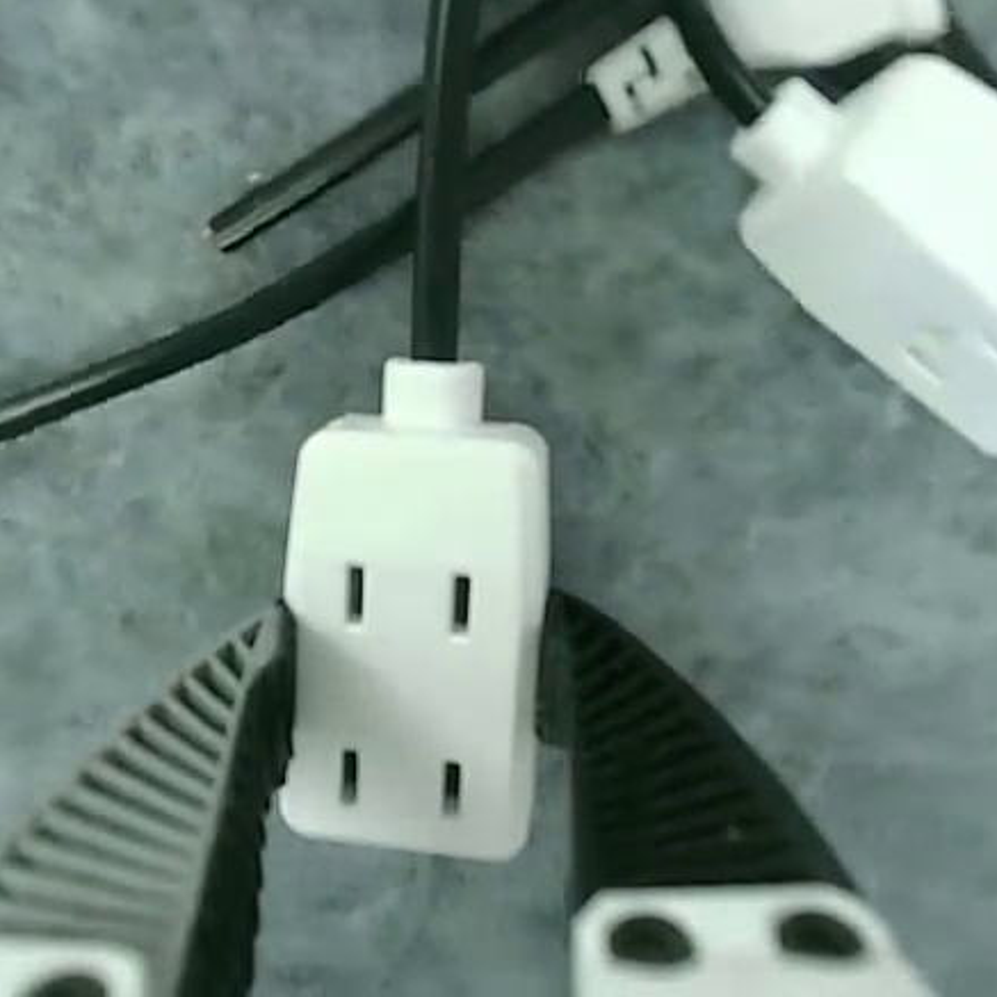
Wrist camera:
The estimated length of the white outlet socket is 5.6 cm.
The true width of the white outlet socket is 2.9 cm.
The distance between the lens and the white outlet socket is 11.5 cm.
